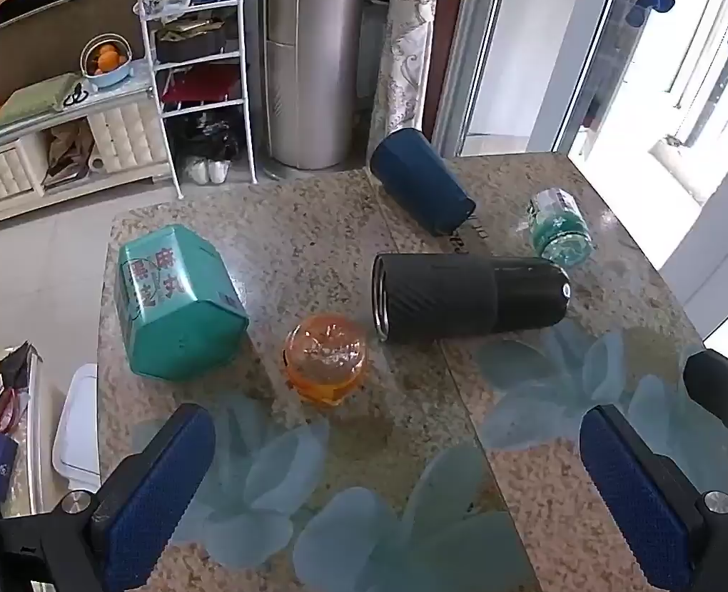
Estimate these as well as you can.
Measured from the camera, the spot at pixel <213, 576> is 0.27 m away.
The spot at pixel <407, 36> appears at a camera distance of 1.21 m.
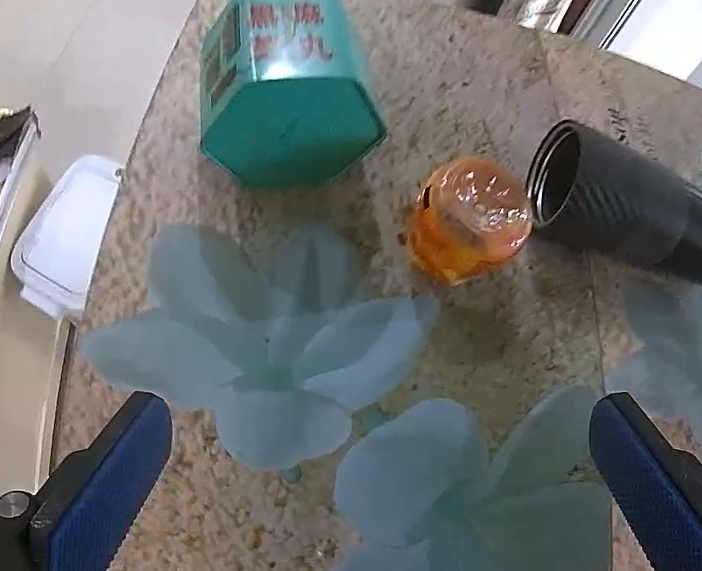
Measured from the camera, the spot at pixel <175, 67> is 0.34 m away.
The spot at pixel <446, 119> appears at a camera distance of 0.36 m.
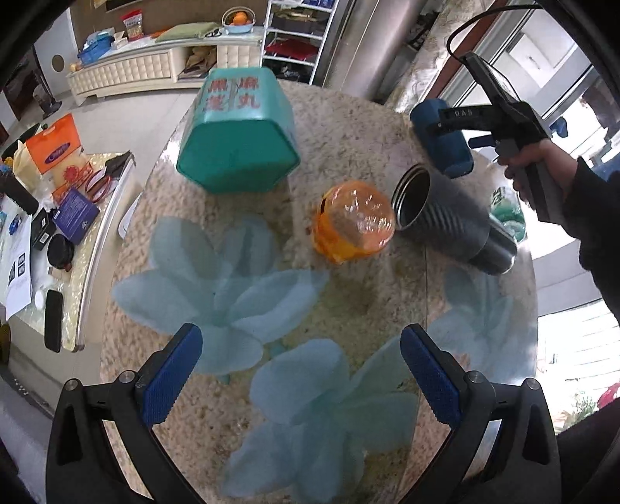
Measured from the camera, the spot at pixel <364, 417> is 0.19 m away.
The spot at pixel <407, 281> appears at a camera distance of 0.24 m.
